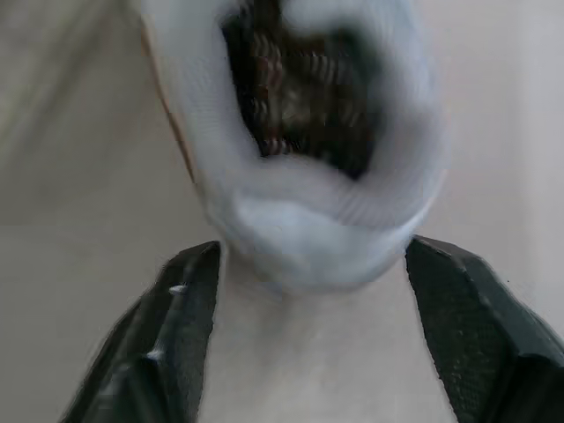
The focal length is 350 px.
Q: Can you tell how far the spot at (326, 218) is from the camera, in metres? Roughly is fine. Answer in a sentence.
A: In this image, the depth of the spot at (326, 218) is roughly 0.06 metres.
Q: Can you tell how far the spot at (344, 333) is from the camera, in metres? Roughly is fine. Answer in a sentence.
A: In this image, the depth of the spot at (344, 333) is roughly 0.11 metres.
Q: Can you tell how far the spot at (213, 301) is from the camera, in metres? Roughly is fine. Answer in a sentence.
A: In this image, the depth of the spot at (213, 301) is roughly 0.09 metres.
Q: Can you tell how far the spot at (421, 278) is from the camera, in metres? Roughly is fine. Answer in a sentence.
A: In this image, the depth of the spot at (421, 278) is roughly 0.09 metres.
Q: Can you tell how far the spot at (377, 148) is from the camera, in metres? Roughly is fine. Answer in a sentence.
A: In this image, the depth of the spot at (377, 148) is roughly 0.07 metres.
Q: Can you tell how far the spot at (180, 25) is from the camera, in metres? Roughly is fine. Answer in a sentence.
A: In this image, the depth of the spot at (180, 25) is roughly 0.07 metres.
